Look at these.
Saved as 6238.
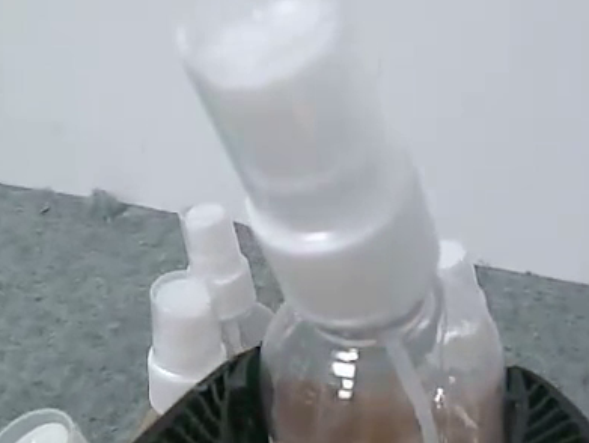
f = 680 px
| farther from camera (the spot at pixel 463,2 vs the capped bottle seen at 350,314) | the spot at pixel 463,2 |
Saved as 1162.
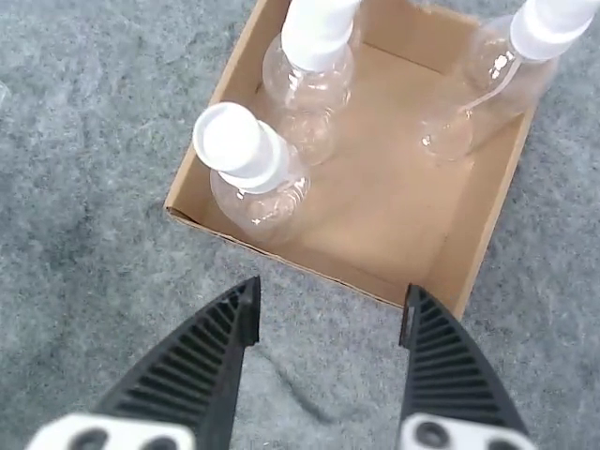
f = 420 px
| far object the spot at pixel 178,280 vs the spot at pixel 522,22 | the spot at pixel 178,280 |
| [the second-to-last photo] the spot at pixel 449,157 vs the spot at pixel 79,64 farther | the spot at pixel 79,64 |
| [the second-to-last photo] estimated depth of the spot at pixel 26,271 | 0.496 m |
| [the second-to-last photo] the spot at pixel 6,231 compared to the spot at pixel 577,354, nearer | the spot at pixel 577,354 |
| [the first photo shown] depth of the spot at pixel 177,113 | 0.501 m |
